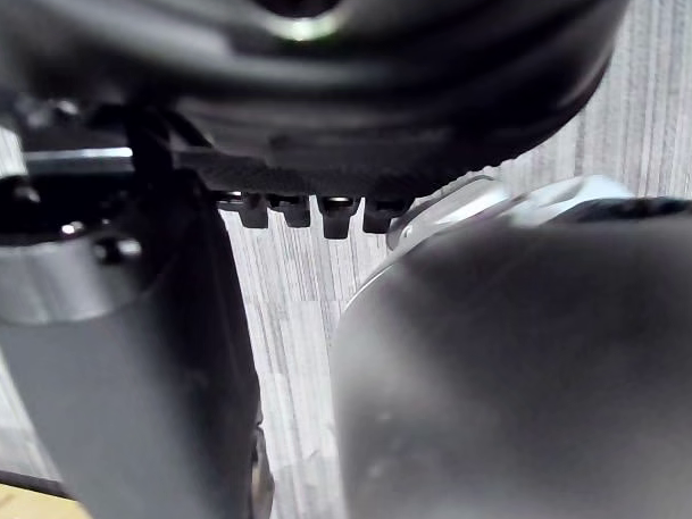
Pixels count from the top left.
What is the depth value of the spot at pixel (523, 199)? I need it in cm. Roughly 18.8 cm
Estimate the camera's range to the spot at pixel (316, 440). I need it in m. Roughly 0.796 m
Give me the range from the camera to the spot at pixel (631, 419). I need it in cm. Roughly 6.6 cm
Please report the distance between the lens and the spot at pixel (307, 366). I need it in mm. Roughly 734 mm
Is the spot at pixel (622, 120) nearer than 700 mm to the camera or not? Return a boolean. True
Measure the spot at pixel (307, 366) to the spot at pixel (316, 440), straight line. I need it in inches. Roughly 7.9 in
